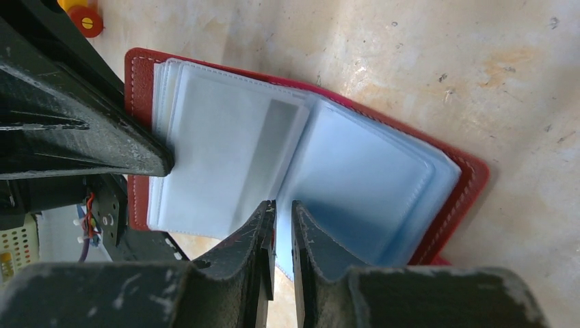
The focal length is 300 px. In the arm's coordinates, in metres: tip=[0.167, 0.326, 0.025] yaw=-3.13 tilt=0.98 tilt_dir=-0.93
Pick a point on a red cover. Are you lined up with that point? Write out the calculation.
Red cover: at (141, 58)
Where the gripper would land, going straight down: (287, 205)
Error right in the picture ≈ -0.028 m
Error up in the picture ≈ 0.066 m
Picture right, in the arm's axes = (cos(yaw), sin(yaw)) = (cos(-3.13), sin(-3.13)) = (-1.000, -0.012)
Picture up, in the arm's axes = (-sin(yaw), cos(yaw)) = (0.012, -1.000)
Move = error right × picture right + error up × picture up = -0.028 × (-1.000, -0.012) + 0.066 × (0.012, -1.000) = (0.029, -0.066) m
New position = tip + move = (0.167, 0.326) + (0.029, -0.066) = (0.196, 0.260) m
Length of the move = √(0.029² + (-0.066)²) = 0.072 m
Lined up (within 0.02 m)? 0.072 ≥ 0.02, so no
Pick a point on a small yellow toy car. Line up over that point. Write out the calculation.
Small yellow toy car: at (83, 15)
Where the gripper would land, going straight down: (287, 205)
Error right in the picture ≈ -0.241 m
Error up in the picture ≈ 0.143 m
Picture right, in the arm's axes = (cos(yaw), sin(yaw)) = (cos(-3.13), sin(-3.13)) = (-1.000, -0.012)
Picture up, in the arm's axes = (-sin(yaw), cos(yaw)) = (0.012, -1.000)
Move = error right × picture right + error up × picture up = -0.241 × (-1.000, -0.012) + 0.143 × (0.012, -1.000) = (0.243, -0.140) m
New position = tip + move = (0.167, 0.326) + (0.243, -0.140) = (0.410, 0.186) m
Length of the move = √(0.243² + (-0.140)²) = 0.280 m
Lined up already (within 0.02 m)? 0.280 ≥ 0.02, so no
